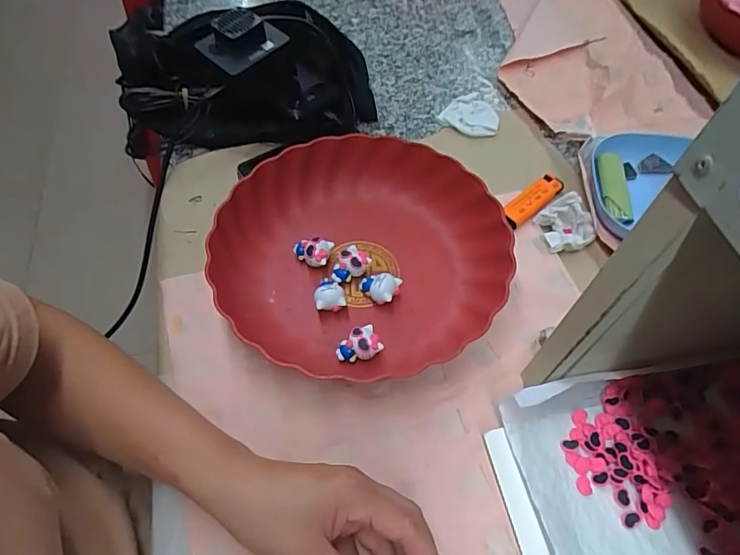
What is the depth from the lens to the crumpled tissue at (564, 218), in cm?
43.5
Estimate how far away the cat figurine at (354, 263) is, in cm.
41.4
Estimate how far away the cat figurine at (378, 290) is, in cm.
39.9
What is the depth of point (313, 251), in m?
0.408
